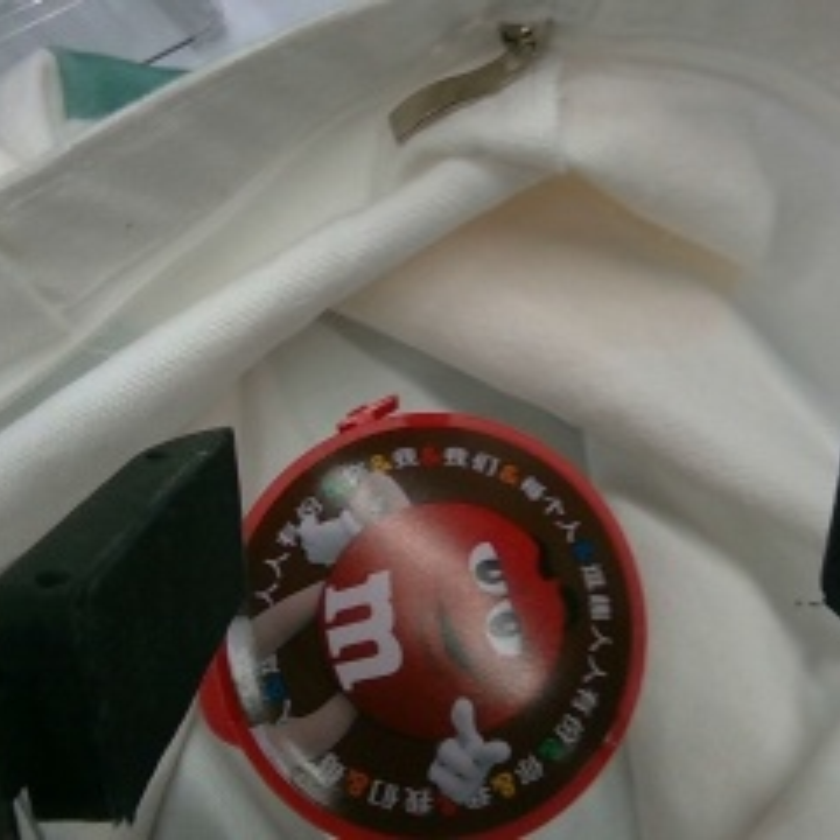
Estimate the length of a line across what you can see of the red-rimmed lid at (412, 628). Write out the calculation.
Real size: about 5.8 cm
Edges: (248, 585), (634, 686)
Size in pixels = sqrt((634 - 248)^2 + (686 - 585)^2) = 399 px
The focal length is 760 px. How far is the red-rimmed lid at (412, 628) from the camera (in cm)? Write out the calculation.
Depth = focal length * real size / size in pixels = 760 * 5.8 / 399 = 11.0 cm
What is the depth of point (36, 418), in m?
0.132
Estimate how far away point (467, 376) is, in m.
0.198
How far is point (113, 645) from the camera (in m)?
0.065
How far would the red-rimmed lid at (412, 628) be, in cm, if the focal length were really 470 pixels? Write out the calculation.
Depth = focal length * real size / size in pixels = 470 * 5.8 / 399 = 6.8 cm
